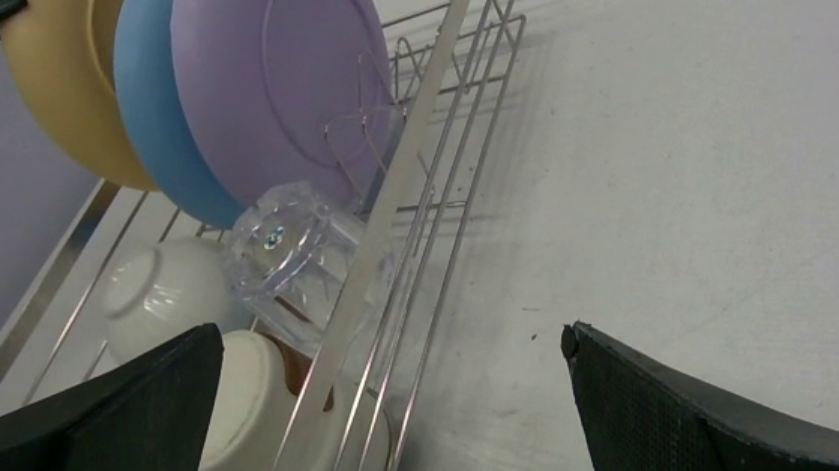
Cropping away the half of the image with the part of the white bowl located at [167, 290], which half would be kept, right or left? right
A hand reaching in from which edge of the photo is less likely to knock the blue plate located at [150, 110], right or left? right
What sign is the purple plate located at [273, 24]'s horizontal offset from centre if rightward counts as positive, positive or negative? negative
